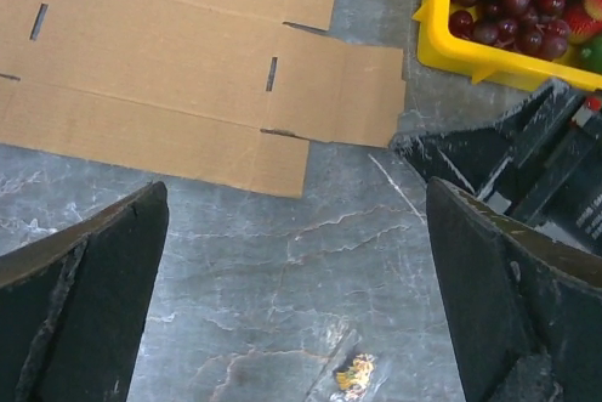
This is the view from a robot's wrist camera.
Is the gripper going to be short of the cardboard @ 145,51 even after moving 9 centimetres in the direction it points?
A. Yes
B. No
A. Yes
Measure the sideways offset of the cardboard @ 145,51 from the jaws.
A. right 11.5 centimetres
B. left 11.5 centimetres
B. left 11.5 centimetres
